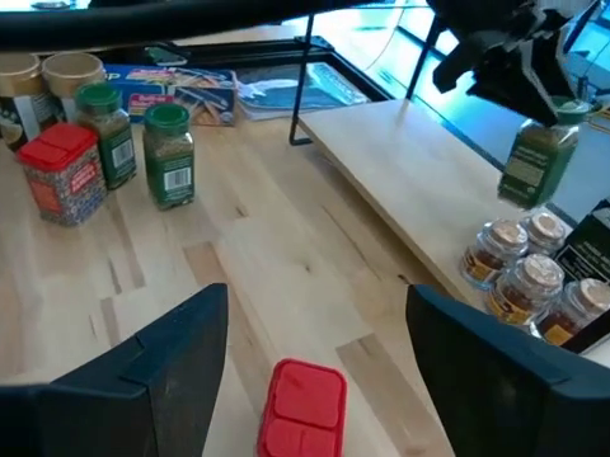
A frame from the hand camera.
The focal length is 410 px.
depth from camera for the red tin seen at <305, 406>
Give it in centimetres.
24.4

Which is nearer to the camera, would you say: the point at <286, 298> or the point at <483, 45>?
point at <483, 45>

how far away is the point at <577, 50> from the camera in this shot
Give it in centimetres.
341.3

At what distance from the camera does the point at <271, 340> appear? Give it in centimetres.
36.2

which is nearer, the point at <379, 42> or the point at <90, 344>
point at <90, 344>

